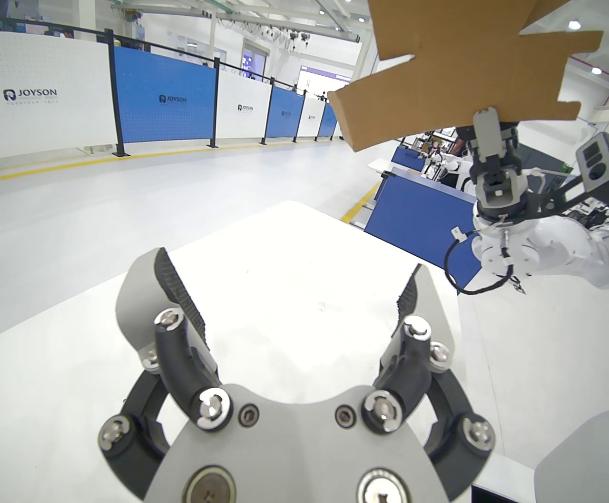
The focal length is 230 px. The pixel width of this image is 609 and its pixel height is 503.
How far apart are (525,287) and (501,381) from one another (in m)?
1.74

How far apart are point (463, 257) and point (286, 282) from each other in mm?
1081

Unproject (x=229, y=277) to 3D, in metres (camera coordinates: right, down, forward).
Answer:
(-0.131, 0.040, 0.443)

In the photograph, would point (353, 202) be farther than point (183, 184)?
Yes

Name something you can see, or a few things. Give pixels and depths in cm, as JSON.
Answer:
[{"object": "carton", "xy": [457, 62], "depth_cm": 18.6}]

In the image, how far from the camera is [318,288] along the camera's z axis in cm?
47.9

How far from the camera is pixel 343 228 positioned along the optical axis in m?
0.73

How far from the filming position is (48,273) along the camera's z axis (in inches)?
40.22

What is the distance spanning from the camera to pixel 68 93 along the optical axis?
1.69 meters

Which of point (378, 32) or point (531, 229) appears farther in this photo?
point (531, 229)

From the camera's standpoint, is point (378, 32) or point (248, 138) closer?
point (378, 32)

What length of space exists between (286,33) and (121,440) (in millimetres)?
7381

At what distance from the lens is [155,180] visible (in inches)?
81.49

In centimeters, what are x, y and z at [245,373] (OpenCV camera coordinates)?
(-7.0, 15.8, 30.6)

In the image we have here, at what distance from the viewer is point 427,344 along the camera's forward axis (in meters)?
0.08

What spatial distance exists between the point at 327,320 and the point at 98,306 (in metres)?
0.36

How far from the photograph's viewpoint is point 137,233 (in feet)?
4.70

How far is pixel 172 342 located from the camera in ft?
0.24
